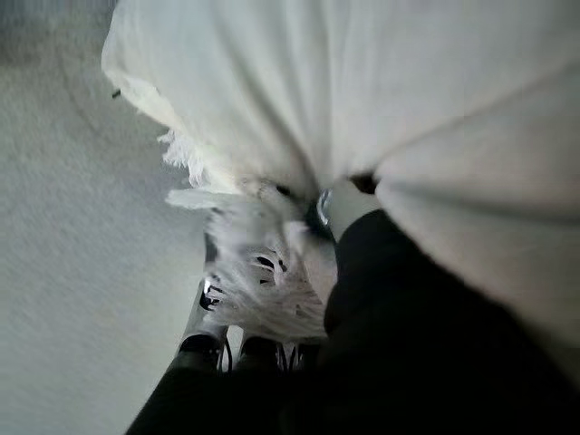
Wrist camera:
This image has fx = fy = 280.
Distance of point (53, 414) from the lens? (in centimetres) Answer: 57.0
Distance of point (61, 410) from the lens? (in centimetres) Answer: 57.1
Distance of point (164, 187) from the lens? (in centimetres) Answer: 39.0
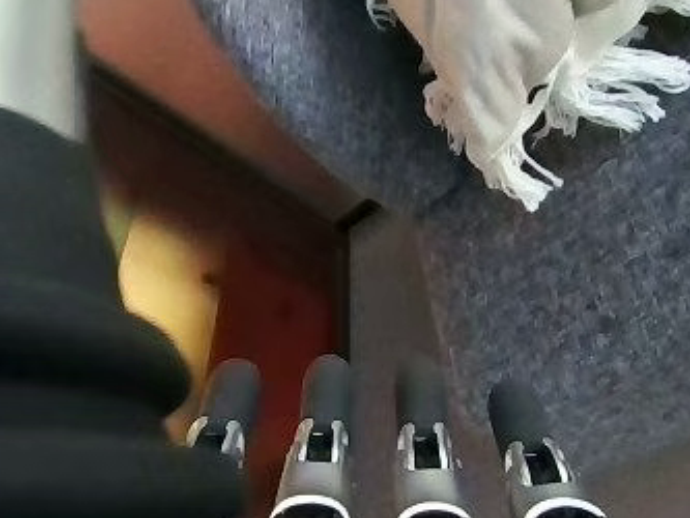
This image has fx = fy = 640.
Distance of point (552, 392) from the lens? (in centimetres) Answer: 41.8
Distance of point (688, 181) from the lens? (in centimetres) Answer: 39.7
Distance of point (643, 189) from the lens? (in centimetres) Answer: 41.6
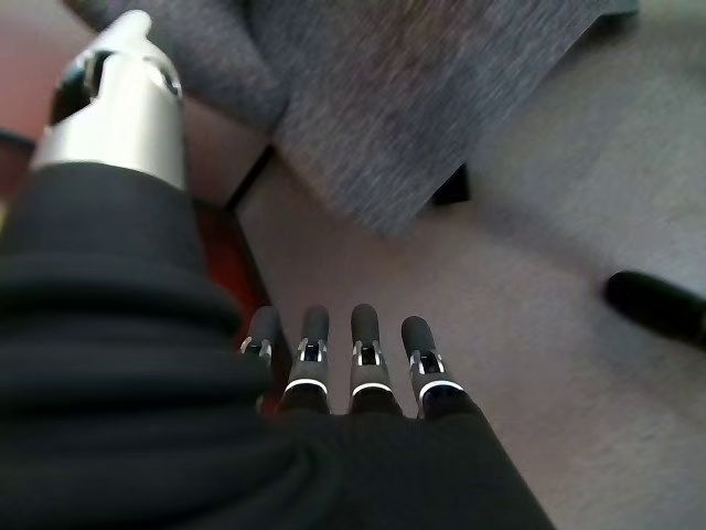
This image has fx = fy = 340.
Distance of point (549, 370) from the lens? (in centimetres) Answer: 58.1
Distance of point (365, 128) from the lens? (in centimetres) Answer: 40.4
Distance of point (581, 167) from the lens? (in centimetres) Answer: 63.3
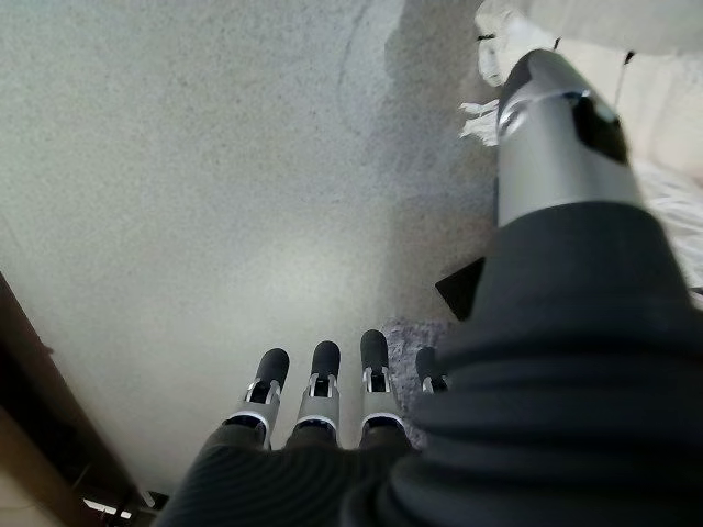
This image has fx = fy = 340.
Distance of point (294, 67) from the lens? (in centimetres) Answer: 38.5
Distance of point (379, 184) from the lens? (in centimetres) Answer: 44.9
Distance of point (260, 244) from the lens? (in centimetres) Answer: 55.4
